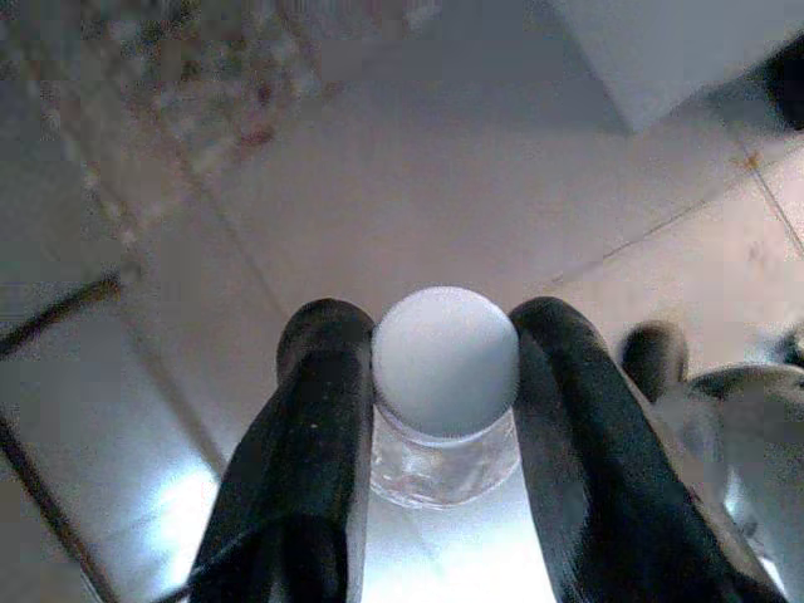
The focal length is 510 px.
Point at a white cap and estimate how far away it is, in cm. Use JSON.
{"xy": [445, 346], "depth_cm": 8.9}
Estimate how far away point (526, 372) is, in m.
0.087
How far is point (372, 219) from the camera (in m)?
0.687
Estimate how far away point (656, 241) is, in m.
0.618
